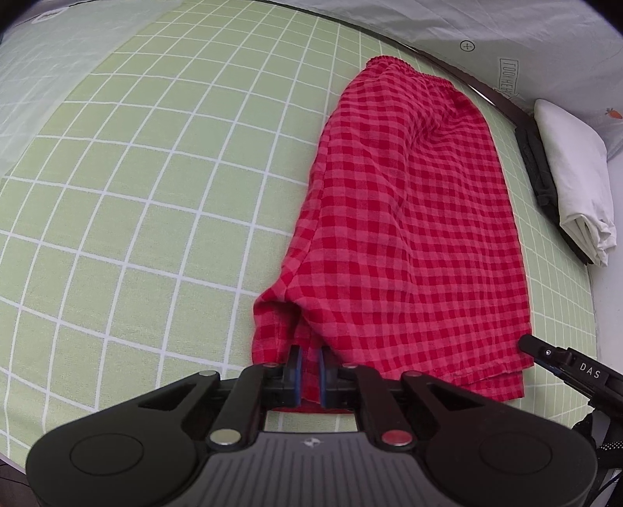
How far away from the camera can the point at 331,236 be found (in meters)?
0.176

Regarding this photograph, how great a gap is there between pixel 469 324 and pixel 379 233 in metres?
0.126

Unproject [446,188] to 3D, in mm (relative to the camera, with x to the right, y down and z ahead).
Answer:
(135, -94, 258)

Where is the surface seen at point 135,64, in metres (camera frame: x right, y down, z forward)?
(-0.184, -0.230, 0.198)

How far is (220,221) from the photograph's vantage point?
18.7cm

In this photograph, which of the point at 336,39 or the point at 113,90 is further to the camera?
the point at 336,39

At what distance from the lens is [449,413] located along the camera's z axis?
66 millimetres

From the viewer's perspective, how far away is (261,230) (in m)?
0.195

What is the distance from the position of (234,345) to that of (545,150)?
62.9 centimetres

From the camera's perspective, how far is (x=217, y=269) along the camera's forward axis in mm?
178

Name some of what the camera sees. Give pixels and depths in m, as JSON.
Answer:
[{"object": "green grid sheet", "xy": [155, 175], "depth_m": 0.179}]

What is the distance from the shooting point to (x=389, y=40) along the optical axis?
0.388 m

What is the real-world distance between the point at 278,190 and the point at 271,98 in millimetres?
111

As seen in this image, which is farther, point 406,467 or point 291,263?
point 291,263

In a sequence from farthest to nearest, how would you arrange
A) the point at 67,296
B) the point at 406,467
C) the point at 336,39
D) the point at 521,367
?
the point at 336,39 > the point at 521,367 > the point at 67,296 > the point at 406,467

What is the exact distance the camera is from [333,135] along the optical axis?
0.688ft

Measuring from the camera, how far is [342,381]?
0.324 ft

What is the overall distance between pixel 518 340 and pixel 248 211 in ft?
0.913
